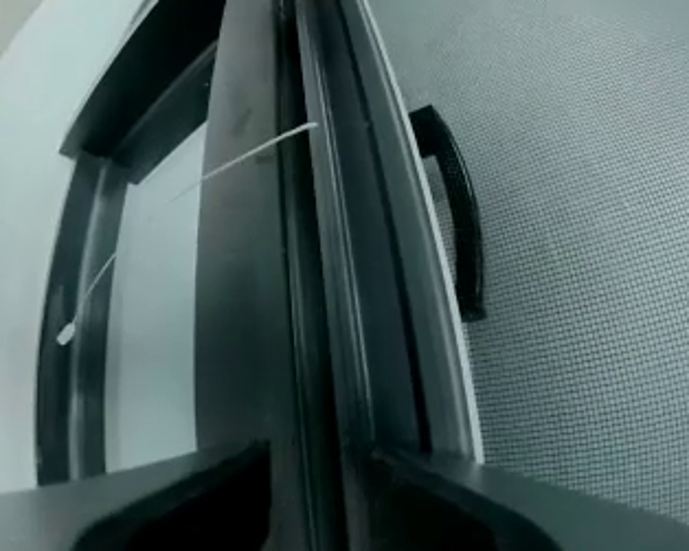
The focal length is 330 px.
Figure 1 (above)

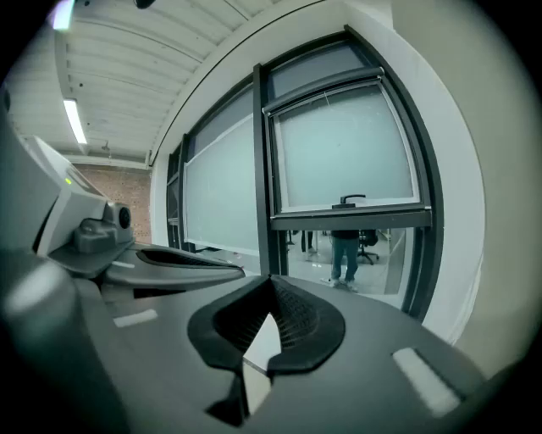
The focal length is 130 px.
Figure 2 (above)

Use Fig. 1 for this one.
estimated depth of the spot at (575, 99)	17.5 centimeters
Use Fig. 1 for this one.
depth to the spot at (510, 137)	19.3 centimeters
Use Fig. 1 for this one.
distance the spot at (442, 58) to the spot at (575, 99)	10.7 centimeters
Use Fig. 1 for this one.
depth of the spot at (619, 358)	13.8 centimeters
